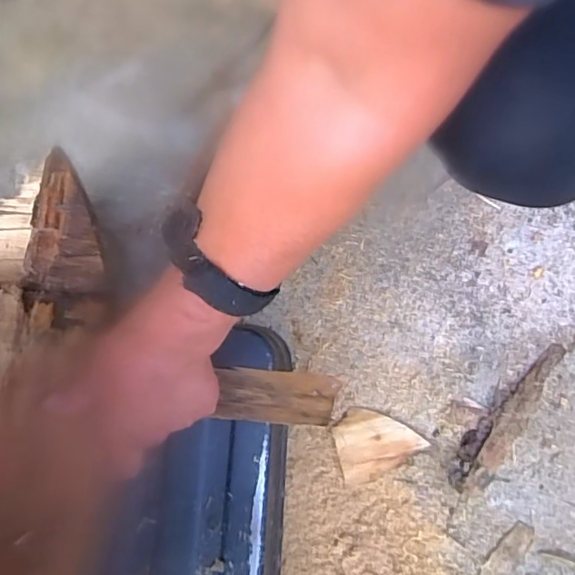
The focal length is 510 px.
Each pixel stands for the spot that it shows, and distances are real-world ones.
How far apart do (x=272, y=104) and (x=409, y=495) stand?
373mm

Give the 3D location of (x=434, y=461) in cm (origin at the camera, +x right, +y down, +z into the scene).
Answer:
(13.2, 15.4, 46.8)

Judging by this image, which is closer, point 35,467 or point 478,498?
point 35,467

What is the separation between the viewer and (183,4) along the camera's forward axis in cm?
59.3

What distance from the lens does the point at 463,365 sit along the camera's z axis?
486 millimetres

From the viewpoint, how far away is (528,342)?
19.28 inches

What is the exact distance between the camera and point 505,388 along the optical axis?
47.7 centimetres

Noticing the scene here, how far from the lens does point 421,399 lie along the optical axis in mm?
483

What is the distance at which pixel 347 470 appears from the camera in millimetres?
471

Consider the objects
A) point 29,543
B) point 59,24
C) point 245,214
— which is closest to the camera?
point 245,214

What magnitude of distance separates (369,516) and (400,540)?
1.23 inches

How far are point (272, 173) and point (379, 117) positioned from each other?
59 mm

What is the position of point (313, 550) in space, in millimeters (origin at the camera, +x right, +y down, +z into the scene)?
(24, 224, 460)

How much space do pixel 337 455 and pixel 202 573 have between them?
14.3 centimetres

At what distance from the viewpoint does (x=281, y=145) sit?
0.759ft

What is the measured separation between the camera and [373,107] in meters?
0.202

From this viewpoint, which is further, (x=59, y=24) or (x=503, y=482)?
(x=59, y=24)

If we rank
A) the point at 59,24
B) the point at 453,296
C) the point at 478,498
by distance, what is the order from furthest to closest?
the point at 59,24
the point at 453,296
the point at 478,498

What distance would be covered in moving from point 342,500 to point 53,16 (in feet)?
1.984

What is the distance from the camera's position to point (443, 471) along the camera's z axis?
1.520 feet

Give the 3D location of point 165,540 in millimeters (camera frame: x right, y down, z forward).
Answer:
(-91, 189, 410)

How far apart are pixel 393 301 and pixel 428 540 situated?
0.686 feet

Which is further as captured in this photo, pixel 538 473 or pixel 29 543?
pixel 538 473
